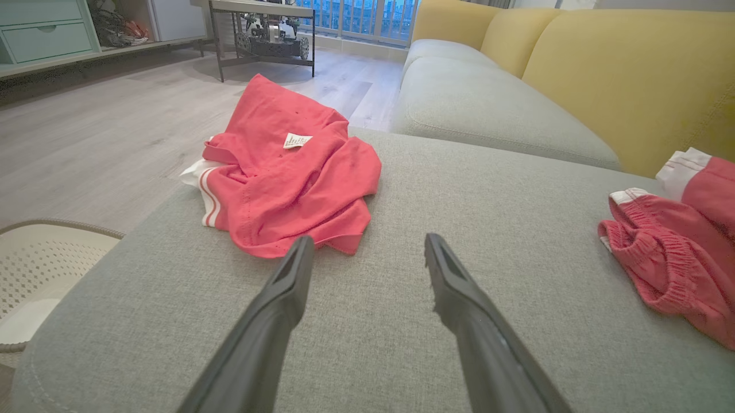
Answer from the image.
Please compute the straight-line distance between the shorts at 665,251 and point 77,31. 237.6cm
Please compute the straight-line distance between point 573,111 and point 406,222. 102.6cm
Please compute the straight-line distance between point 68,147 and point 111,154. 19.3cm
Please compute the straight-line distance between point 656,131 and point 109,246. 120.9cm
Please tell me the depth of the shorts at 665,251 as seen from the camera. 22.2cm
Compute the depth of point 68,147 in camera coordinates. 102.3cm
